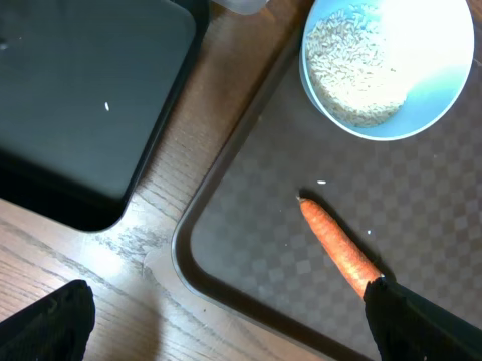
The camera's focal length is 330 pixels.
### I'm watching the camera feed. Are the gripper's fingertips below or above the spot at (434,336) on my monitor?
above

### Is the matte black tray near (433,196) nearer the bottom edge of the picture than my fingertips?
no

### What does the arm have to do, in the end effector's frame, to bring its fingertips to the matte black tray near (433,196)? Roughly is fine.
right 18cm, then down 7cm, then forward 18cm

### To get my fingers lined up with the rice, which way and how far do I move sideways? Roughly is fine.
right 10cm

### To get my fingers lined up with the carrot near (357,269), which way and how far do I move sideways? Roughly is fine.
right 11cm

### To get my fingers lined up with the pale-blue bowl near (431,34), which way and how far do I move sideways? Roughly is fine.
right 15cm

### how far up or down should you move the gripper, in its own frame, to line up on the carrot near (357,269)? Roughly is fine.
down 11cm

